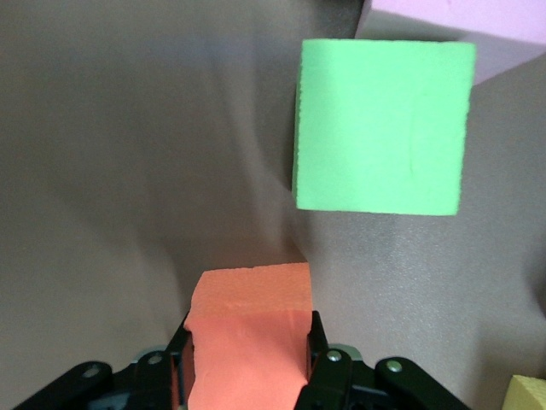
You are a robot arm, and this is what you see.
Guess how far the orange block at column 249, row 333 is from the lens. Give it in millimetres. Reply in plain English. 131 millimetres, roughly.
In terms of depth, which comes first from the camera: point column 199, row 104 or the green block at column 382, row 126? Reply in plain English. The closer one is the green block at column 382, row 126.
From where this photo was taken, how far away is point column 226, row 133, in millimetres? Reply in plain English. 177 millimetres from the camera.
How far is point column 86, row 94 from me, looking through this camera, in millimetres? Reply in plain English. Around 180 millimetres.
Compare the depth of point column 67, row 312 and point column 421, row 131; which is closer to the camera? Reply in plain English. Point column 421, row 131 is nearer the lens.
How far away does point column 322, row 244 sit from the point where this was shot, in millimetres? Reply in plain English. Maybe 182 millimetres.
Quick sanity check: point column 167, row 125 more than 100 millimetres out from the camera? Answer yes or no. yes
